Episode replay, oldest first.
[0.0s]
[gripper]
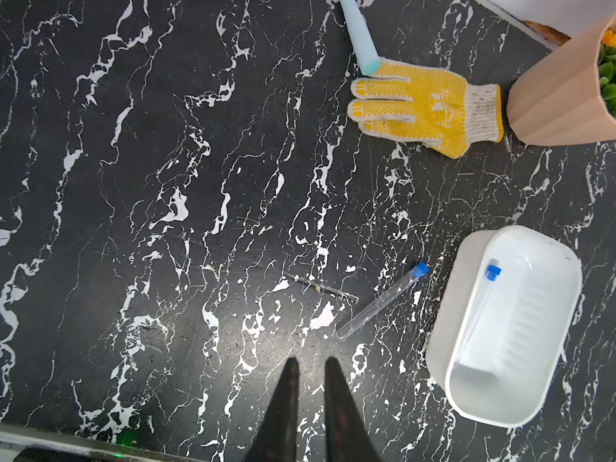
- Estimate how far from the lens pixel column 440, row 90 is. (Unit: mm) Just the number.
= 360
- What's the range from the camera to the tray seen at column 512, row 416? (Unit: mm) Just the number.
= 357
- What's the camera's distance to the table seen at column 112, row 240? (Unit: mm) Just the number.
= 314
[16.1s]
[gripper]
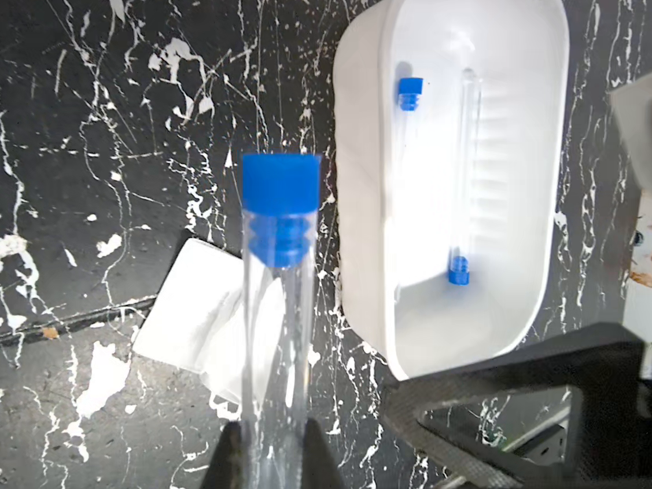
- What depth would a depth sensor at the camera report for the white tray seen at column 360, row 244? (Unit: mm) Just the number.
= 254
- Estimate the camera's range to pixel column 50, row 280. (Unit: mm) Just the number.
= 185
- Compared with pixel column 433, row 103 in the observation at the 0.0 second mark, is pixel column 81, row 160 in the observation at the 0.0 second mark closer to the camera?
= Yes.
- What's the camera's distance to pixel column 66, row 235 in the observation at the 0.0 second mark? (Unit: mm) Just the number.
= 306
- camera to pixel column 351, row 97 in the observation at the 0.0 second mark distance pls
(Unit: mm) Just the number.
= 348
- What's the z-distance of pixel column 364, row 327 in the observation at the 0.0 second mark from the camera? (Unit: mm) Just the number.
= 374
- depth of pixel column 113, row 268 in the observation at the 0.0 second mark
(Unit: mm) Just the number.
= 316
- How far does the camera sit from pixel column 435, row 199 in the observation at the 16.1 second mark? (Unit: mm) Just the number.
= 331
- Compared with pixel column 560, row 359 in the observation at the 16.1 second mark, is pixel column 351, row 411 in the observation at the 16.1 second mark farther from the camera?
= Yes.
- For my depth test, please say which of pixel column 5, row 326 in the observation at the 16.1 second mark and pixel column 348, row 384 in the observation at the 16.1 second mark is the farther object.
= pixel column 348, row 384 in the observation at the 16.1 second mark
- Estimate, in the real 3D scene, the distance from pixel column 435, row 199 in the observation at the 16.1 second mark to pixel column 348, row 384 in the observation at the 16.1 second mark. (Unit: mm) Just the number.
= 157
